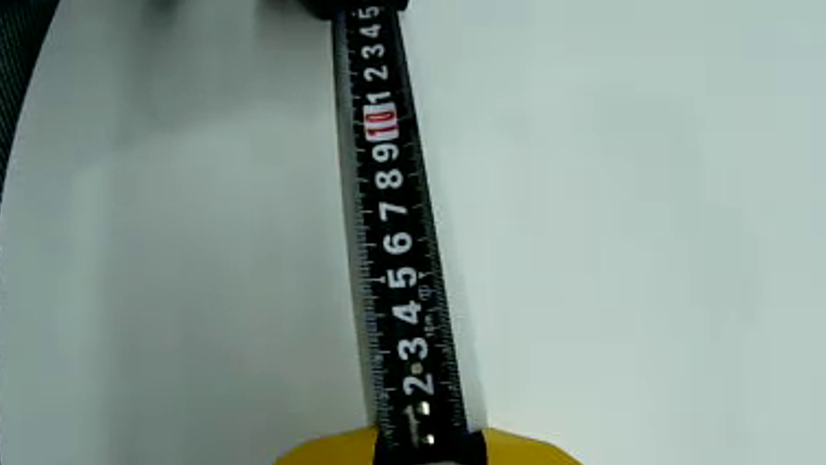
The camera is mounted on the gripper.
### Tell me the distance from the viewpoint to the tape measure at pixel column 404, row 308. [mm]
116mm

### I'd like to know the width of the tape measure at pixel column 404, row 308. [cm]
2.3cm

